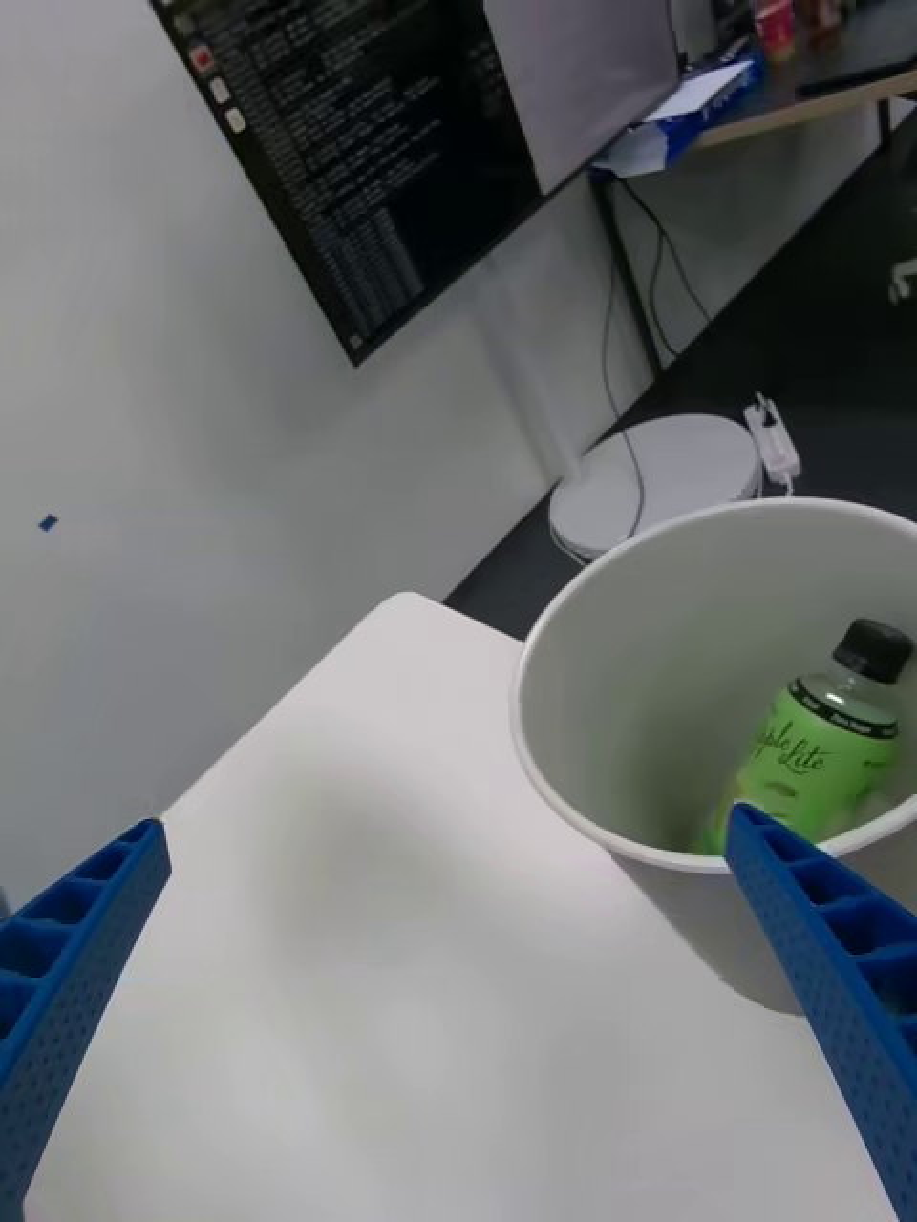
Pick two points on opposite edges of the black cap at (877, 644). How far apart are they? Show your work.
Actual size: about 2.6 cm
Edges: (862, 675), (886, 627)
Size in the image = sqrt((886 - 862)^2 + (675 - 627)^2) = 54 px
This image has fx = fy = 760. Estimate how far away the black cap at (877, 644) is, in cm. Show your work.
Depth = focal length * actual size / size in the image = 760 * 2.6 / 54 = 36.6 cm
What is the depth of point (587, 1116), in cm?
43.4
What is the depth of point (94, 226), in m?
1.320
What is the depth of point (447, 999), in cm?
52.2
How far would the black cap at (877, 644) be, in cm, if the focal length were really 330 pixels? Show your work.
Depth = focal length * actual size / size in the image = 330 * 2.6 / 54 = 15.9 cm
